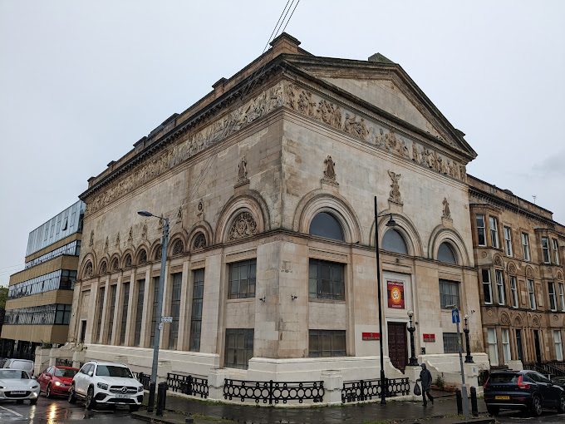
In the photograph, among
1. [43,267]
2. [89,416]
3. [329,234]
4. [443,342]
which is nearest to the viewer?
[89,416]

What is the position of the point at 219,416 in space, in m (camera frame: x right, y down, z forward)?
(-2.15, 7.02, 15.47)

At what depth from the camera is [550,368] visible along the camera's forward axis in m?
35.0

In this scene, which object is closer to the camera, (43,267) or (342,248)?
(342,248)

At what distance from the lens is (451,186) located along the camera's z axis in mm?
31297

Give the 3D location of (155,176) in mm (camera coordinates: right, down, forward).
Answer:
(-9126, -2543, 32500)

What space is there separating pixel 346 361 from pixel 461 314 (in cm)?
1198

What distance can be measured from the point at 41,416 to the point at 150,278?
1489cm

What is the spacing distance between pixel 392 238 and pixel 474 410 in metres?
11.0

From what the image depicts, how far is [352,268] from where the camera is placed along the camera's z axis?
74.8 ft

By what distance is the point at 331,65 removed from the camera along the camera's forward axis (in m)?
24.5

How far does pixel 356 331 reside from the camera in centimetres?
2205

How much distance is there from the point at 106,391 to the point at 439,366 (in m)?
17.9

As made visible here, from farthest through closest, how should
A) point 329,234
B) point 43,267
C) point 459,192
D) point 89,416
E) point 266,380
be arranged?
point 43,267, point 459,192, point 329,234, point 266,380, point 89,416

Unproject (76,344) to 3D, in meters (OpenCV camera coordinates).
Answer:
(-17.72, 11.37, 38.72)

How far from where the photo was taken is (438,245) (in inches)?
1121

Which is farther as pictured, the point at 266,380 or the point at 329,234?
the point at 329,234

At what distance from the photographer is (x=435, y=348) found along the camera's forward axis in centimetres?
2608

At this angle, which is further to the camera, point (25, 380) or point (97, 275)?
point (97, 275)

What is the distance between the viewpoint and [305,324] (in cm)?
2006

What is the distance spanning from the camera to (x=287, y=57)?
2220 cm

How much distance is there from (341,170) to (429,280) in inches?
359

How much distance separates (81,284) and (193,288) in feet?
67.4
